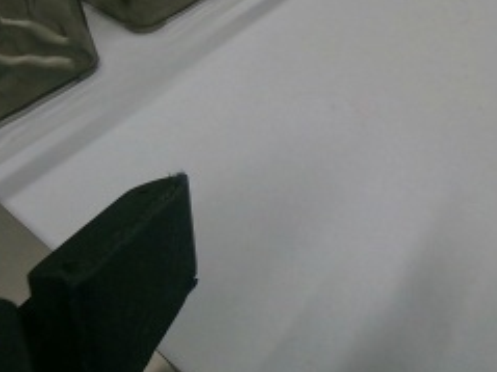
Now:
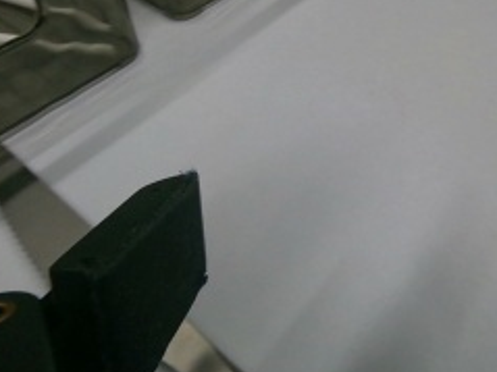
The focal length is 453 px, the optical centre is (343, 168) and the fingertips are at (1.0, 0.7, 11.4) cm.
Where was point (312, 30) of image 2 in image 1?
[276, 43]
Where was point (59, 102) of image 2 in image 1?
[12, 117]
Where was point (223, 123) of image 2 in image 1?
[186, 136]
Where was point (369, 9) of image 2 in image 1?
[332, 23]
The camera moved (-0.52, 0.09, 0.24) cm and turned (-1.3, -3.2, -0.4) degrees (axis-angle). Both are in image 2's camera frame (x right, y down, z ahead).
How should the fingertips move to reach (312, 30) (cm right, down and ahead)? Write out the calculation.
In image 1: (276, 43)
Lens distortion: small
Corrected for the turn = (276, 43) rotated by (1.3, 3.2, 0.4) degrees = (302, 32)
Parallax in x = 302 - 312 = -10 px
Pixels from centre = 302 - 343 = -41 px
Depth = (focal length * move right - pixels from centre * move ahead) / parallax = (453 * (-0.52) - (-41) * 0.24) / (-10) = (-235.56 - (-9.84)) / (-10) = -225.72 / (-10) = 22.6 cm
Right of the camera = (x - centre x) * depth / focal length = (312 - 343) * 22.6 / 453 = -1.5 cm
Down from the camera = (y - centre y) * depth / focal length = (30 - 168) * 22.6 / 453 = -6.9 cm
From the fingertips = (right, down, depth) - fingertips = (-1.5, -6.9, 22.6) - (1.0, 0.7, 11.4) = (-2.5, -7.6, 11.2) cm
If I closed now, would that point be between the fingertips? no
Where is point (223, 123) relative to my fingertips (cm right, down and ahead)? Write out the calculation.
In image 1: (186, 136)
Lens distortion: small
Corrected for the turn = (186, 136) rotated by (1.3, 3.2, 0.4) degrees = (214, 125)
Parallax in x = 214 - 223 = -9 px, too small to triangulate
Depth ~ 18.1 cm
Right of the camera = (x - centre x) * depth / focal length = (223 - 343) * 18.1 / 453 = -4.8 cm
Down from the camera = (y - centre y) * depth / focal length = (123 - 168) * 18.1 / 453 = -1.8 cm
From the fingertips = (right, down, depth) - fingertips = (-4.8, -1.8, 18.1) - (1.0, 0.7, 11.4) = (-5.8, -2.5, 6.7) cm
If I closed now, would that point be between the fingertips? no
